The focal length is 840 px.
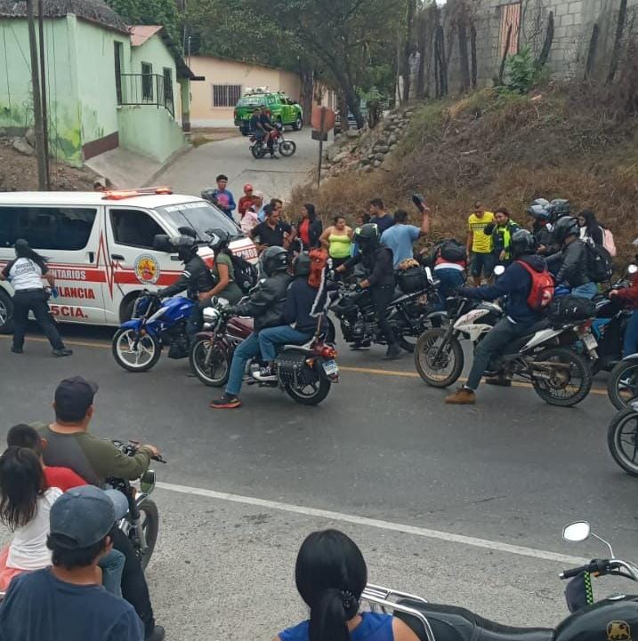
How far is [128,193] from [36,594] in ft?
30.2

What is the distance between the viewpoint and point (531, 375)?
26.8 ft

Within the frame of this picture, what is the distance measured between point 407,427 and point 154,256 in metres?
4.42

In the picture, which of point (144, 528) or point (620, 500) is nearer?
point (144, 528)

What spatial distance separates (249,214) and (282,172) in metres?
11.8

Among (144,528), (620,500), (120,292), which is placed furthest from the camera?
(120,292)

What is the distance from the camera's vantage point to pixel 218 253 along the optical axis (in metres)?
9.45

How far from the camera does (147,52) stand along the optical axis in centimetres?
2803

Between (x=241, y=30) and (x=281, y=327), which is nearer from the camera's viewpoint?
(x=281, y=327)

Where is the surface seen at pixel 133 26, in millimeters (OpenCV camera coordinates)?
(-6632, -10554, 30188)

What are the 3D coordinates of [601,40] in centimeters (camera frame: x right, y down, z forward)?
(596, -593, 1781)

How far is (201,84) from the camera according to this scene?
44.2m

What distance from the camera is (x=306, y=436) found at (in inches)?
300

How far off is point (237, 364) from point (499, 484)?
3.01 metres

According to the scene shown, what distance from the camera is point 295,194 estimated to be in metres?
20.2

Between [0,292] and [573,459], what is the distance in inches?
323

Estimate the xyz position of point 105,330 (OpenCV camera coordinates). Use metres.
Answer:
(-3.05, 0.14, 12.05)

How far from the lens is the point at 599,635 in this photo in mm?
2641

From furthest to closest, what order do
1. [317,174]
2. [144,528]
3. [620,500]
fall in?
[317,174] → [620,500] → [144,528]

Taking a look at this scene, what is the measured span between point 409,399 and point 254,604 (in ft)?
13.6

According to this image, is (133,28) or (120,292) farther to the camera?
(133,28)

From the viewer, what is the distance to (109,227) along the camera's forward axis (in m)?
10.9

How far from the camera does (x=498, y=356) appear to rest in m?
8.28
